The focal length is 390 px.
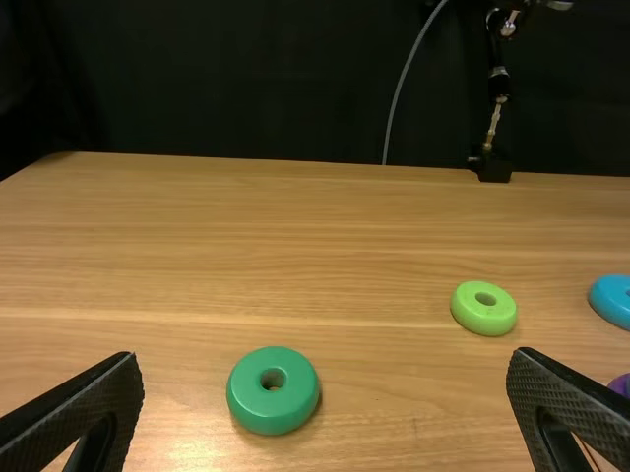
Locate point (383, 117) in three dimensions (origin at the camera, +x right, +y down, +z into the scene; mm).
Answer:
(115, -207, 681)

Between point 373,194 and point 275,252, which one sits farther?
point 373,194

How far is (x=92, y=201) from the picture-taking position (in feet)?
1.519

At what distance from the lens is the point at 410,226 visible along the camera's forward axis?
0.452 meters

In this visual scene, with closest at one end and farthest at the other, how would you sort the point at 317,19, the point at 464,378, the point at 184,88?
the point at 464,378 → the point at 317,19 → the point at 184,88

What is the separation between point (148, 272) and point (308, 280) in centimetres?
14.8

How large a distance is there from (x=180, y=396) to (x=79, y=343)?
9.6 cm

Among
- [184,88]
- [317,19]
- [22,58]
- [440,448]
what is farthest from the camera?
[184,88]

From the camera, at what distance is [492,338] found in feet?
1.000

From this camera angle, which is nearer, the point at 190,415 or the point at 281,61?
the point at 190,415

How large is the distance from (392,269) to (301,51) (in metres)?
0.429

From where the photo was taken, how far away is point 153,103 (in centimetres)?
66.2

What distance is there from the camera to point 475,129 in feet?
2.254

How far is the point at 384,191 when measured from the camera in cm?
53.2

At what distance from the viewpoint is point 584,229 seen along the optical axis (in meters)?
0.467

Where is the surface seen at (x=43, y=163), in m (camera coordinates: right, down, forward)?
(-0.399, -0.102, 0.553)

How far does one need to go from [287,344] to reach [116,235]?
235 millimetres

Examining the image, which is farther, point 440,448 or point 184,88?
point 184,88

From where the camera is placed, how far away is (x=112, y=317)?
30.4cm

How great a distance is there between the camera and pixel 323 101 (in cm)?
66.9

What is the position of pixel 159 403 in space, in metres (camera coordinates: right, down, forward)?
(-0.101, 0.108, 0.242)

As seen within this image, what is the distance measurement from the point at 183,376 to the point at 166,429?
0.039 m

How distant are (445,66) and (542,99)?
0.201 meters
